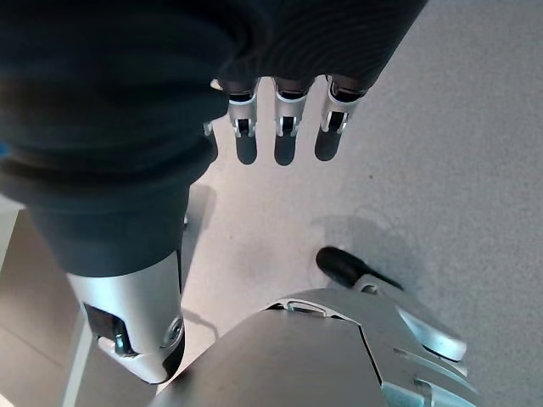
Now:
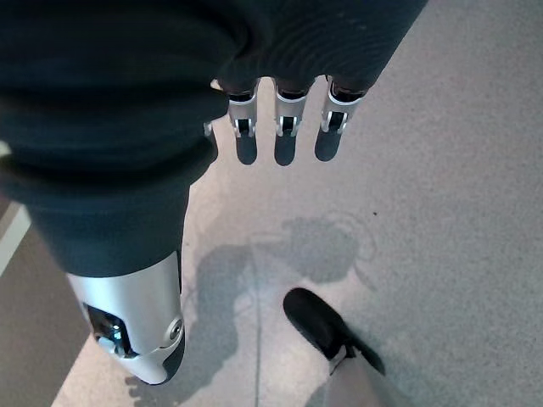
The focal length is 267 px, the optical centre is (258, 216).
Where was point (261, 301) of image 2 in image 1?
[298, 265]
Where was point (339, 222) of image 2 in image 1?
[345, 190]
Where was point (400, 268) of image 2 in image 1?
[401, 213]
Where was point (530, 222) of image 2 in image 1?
[496, 151]
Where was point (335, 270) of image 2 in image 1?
[350, 228]
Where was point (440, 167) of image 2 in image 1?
[415, 126]
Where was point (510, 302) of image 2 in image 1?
[493, 217]
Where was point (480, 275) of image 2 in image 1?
[464, 203]
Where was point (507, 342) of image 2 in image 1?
[498, 249]
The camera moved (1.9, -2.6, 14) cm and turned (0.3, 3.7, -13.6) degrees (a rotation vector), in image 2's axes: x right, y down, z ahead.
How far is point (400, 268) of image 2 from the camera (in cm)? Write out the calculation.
In image 1: (401, 213)
Lens distortion: small
Corrected for the turn = (401, 213) rotated by (-0.3, -3.7, 13.6) degrees = (376, 245)
Shift in x = 376 - 400 = -24 px
Pixels from centre = 376 - 258 = 118 px
Depth = (focal length * move right - pixels from centre * move ahead) / shift = (267 * 1.9 - 118 * 14) / (-24) = (507.3 - 1652) / (-24) = -1144.7 / (-24) = 47.7 cm
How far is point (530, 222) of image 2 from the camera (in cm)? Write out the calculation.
In image 1: (496, 151)
Lens distortion: small
Corrected for the turn = (496, 151) rotated by (-0.3, -3.7, 13.6) degrees = (474, 209)
Shift in x = 474 - 530 = -56 px
Pixels from centre = 474 - 258 = 216 px
Depth = (focal length * move right - pixels from centre * move ahead) / shift = (267 * 1.9 - 216 * 14) / (-56) = (507.3 - 3024) / (-56) = -2516.7 / (-56) = 44.9 cm
